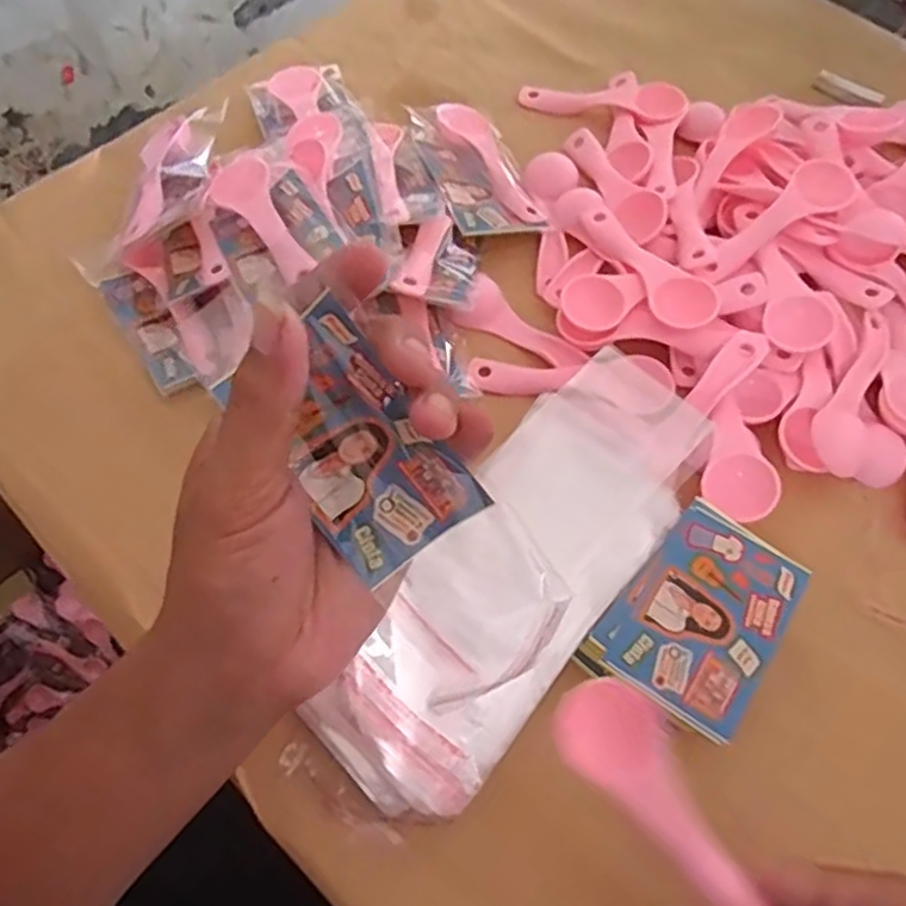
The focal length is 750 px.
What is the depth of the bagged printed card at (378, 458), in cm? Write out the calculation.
Edge pixels: (306, 305), (465, 521)
Physical span ≈ 9.3 cm
Span in the image = √((465 − 306)² + (521 − 305)²) = 268 px
Depth = focal length × physical span / span in the image = 750 × 9.3 / 268 = 26.0 cm
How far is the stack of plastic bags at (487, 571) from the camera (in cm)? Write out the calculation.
Edge pixels: (662, 384), (363, 791)
Physical span ≈ 23.9 cm
Span in the image = √((662 − 363)² + (791 − 384)²) = 505 px
Depth = focal length × physical span / span in the image = 750 × 23.9 / 505 = 35.5 cm
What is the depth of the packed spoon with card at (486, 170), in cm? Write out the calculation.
Edge pixels: (406, 107), (547, 226)
Physical span ≈ 11.8 cm
Span in the image = √((547 − 406)² + (226 − 107)²) = 185 px
Depth = focal length × physical span / span in the image = 750 × 11.8 / 185 = 47.8 cm
